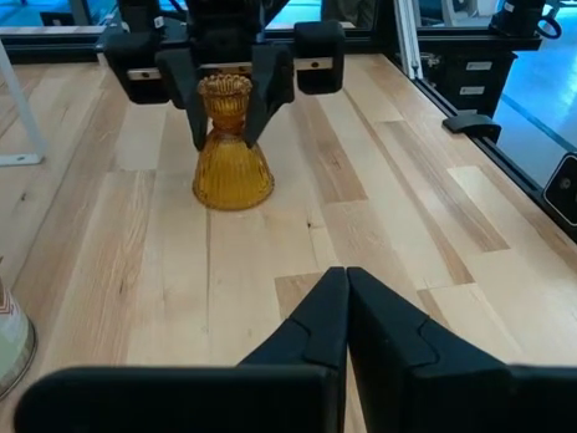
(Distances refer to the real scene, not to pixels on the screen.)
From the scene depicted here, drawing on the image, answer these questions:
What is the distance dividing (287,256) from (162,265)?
0.301ft

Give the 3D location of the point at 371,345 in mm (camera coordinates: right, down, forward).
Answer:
(16, 25, 77)

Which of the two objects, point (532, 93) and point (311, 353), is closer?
point (311, 353)

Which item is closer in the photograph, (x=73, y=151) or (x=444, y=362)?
(x=444, y=362)

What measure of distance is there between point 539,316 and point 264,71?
25.8 cm

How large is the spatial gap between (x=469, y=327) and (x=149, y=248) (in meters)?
0.24

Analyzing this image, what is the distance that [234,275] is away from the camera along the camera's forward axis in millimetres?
292

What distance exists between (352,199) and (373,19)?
0.46 metres

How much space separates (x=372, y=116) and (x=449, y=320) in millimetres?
308

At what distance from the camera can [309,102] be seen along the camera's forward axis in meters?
0.53

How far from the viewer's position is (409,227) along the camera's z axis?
0.33 m

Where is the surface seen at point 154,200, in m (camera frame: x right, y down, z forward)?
(-0.116, -0.014, 0.359)

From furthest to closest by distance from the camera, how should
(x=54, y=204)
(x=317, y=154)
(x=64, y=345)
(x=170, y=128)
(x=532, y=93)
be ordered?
1. (x=532, y=93)
2. (x=170, y=128)
3. (x=317, y=154)
4. (x=54, y=204)
5. (x=64, y=345)

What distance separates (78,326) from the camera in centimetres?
25.9

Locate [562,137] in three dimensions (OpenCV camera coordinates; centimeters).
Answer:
(143.7, -41.4, 201.7)

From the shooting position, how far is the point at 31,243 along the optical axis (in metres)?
0.32

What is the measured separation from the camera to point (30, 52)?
0.62 meters

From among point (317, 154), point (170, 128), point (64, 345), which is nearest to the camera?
point (64, 345)

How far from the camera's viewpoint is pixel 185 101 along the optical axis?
0.975 feet

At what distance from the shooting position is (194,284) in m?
0.28

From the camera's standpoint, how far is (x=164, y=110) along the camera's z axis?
0.50m

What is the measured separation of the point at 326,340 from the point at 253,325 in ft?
0.66

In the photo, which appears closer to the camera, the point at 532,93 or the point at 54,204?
the point at 54,204
